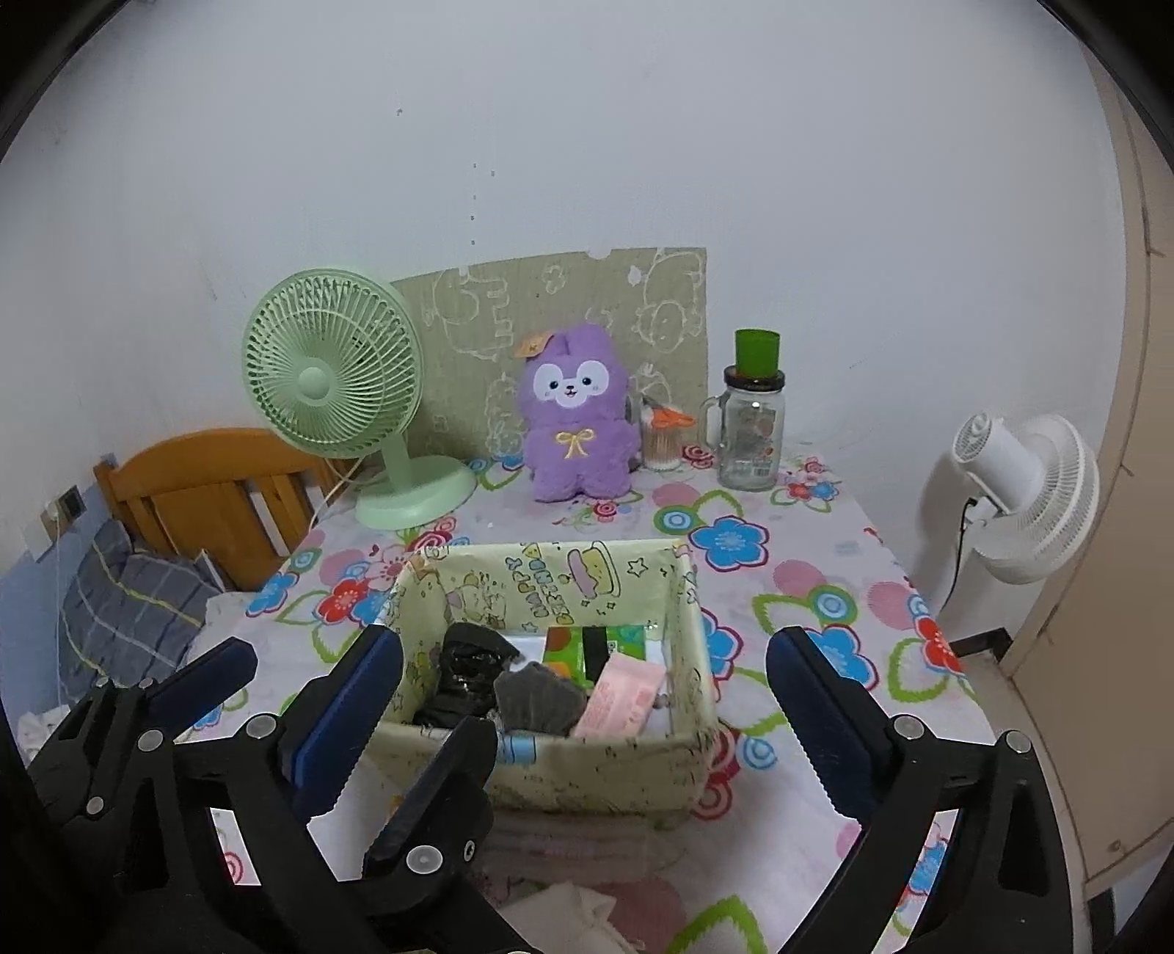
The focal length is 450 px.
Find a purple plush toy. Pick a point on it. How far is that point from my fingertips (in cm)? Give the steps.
Where the fingertips would meet: pixel (587, 627), depth ~ 12.9 cm
Purple plush toy: pixel (572, 392), depth ~ 51.7 cm
Ahead = object depth - fingertip depth = 51.7 - 12.9 = 38.8 cm
Right of the fingertips ~ -1.4 cm
Down from the fingertips ~ -16.5 cm
Total distance = sqrt(ahead**2 + right**2 + down**2) = sqrt(38.8**2 + (-1.4)**2 + (-16.5)**2) = 42.2 cm
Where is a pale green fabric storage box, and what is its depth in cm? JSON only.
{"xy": [511, 588], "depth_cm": 32.0}
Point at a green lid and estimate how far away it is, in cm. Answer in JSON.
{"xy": [756, 346], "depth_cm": 44.2}
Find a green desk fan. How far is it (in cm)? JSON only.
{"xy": [332, 346], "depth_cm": 36.3}
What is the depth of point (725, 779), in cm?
23.8
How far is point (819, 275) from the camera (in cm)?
50.3
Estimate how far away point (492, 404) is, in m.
0.634
